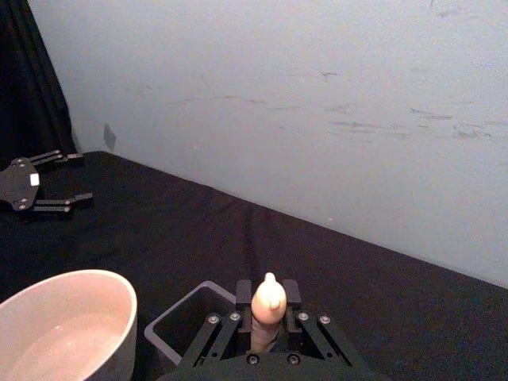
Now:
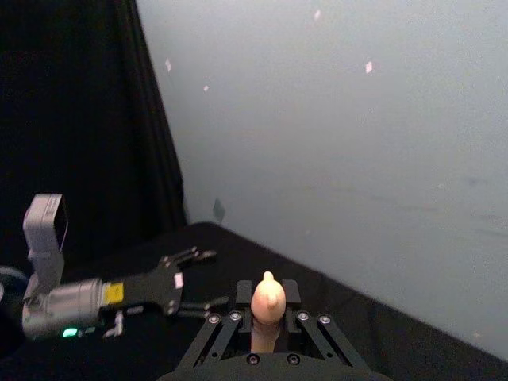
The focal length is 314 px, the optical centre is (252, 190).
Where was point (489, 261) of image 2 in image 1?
[338, 150]
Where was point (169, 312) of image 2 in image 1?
[20, 208]
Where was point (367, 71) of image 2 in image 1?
out of view
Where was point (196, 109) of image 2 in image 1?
[71, 17]
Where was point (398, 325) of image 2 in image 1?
[269, 220]
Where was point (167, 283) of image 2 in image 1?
[20, 182]
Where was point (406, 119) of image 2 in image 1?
[271, 14]
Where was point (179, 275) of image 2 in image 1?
[36, 174]
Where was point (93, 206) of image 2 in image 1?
out of view
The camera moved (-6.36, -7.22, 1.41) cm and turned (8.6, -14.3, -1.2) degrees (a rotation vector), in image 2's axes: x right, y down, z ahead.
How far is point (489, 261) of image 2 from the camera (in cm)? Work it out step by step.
In image 1: (338, 150)
Lens distortion: small
Corrected for the turn = (338, 150) rotated by (-8.6, 14.3, 1.2) degrees = (430, 199)
Parallax in y = 199 − 261 = -62 px
Pixels from centre = 199 − 190 = 9 px
Depth = (focal length × move down − pixels from centre × move ahead) ÷ parallax = (314 × (-7.22) − 9 × 1.41) ÷ (-62) = (-2267.08 − 12.69) ÷ (-62) = -2279.77 ÷ (-62) = 36.8 cm
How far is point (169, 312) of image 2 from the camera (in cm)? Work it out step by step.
In image 1: (20, 208)
Lens distortion: small
Corrected for the turn = (20, 208) rotated by (-8.6, 14.3, 1.2) degrees = (121, 247)
Parallax in y = 247 − 312 = -65 px
Pixels from centre = 247 − 190 = 57 px
Depth = (focal length × move down − pixels from centre × move ahead) ÷ parallax = (314 × (-7.22) − 57 × 1.41) ÷ (-65) = (-2267.08 − 80.37) ÷ (-65) = -2347.45 ÷ (-65) = 36.1 cm
